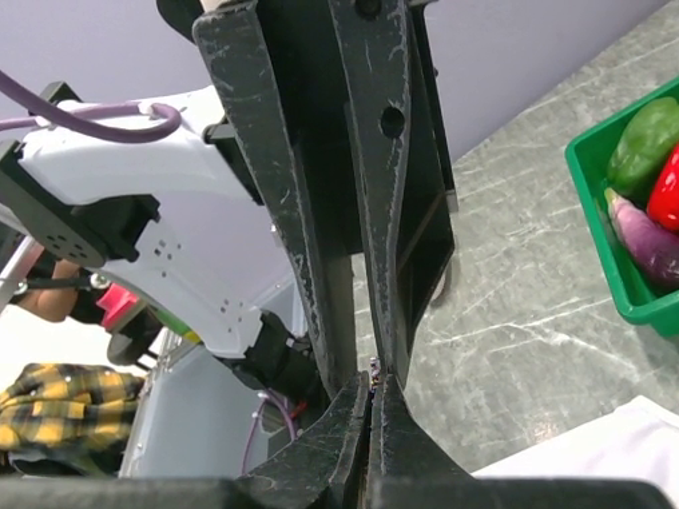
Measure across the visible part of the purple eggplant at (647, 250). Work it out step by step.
Real span ≈ 3.9 cm
Opposite edges: (637, 266), (663, 228)
Apparent span = √((663 - 637)² + (266 - 228)²) = 46 px
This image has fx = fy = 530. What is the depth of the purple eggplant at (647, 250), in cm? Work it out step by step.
Depth = focal length · real span / apparent span = 530 · 3.9 / 46 = 44.9 cm
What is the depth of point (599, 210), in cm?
50.5
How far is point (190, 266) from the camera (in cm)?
54.2
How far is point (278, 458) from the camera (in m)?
0.09
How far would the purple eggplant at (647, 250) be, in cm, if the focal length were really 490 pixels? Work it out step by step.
Depth = focal length · real span / apparent span = 490 · 3.9 / 46 = 41.5 cm
